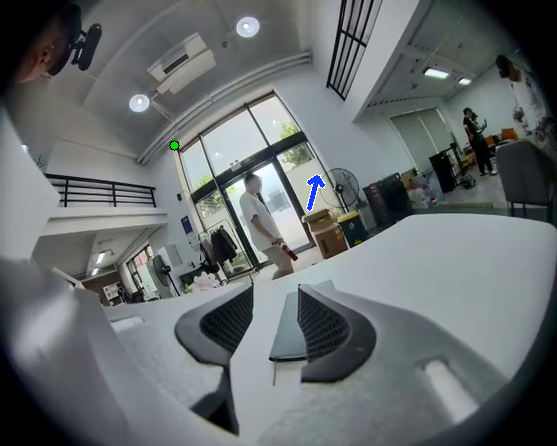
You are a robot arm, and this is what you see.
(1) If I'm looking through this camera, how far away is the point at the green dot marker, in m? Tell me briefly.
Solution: Its depth is about 3.23 m.
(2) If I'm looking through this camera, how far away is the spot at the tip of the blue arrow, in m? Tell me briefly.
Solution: Maybe 2.96 m.
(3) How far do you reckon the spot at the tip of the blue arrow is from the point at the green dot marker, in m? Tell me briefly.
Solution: I get 4.37 m.
